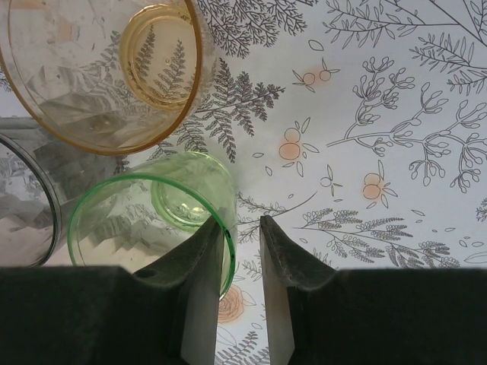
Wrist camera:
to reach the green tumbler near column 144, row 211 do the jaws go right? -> No.
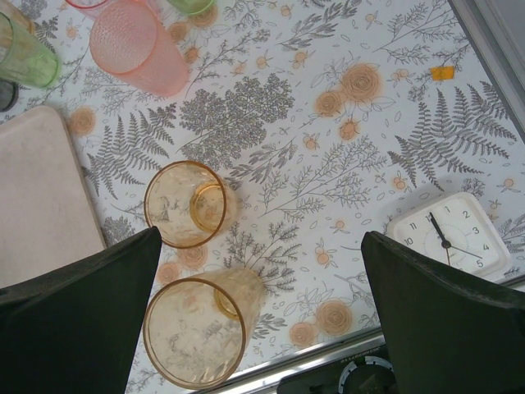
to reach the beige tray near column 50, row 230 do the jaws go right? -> No.
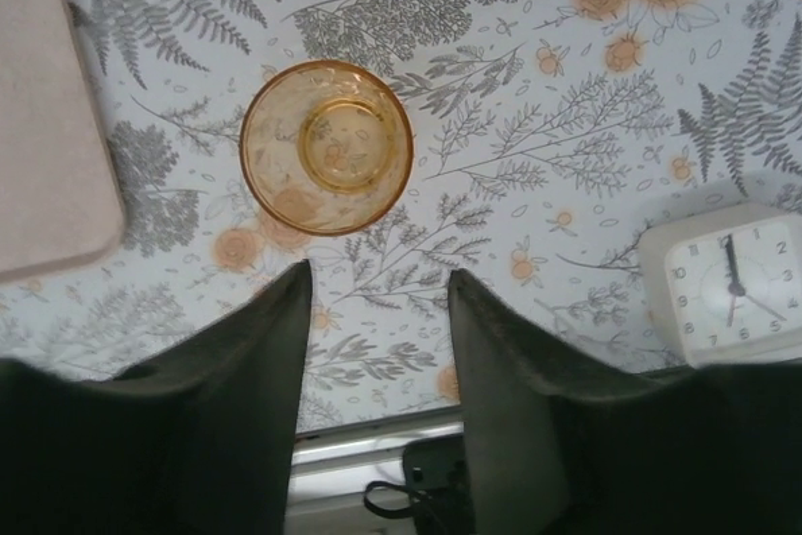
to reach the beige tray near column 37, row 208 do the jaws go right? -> No.
